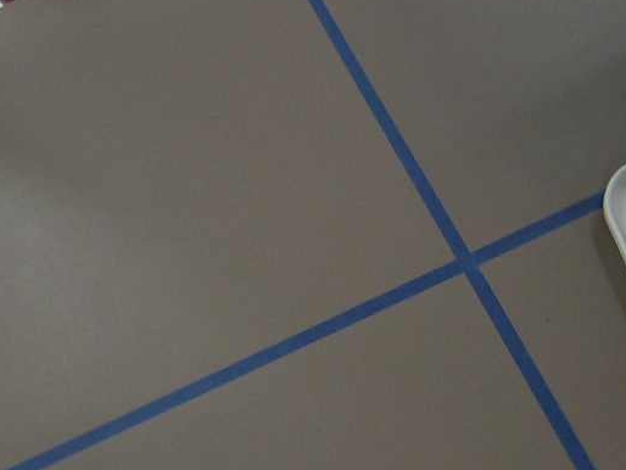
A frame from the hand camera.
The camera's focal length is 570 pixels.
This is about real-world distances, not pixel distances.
Point [188, 17] and point [333, 132] are 17 centimeters apart.
In camera coordinates, point [188, 17] has a depth of 47 centimeters.
Point [333, 132] appears at a camera distance of 42 centimeters.
Point [57, 106] is more remote from the camera than point [482, 351] by 11 centimeters.
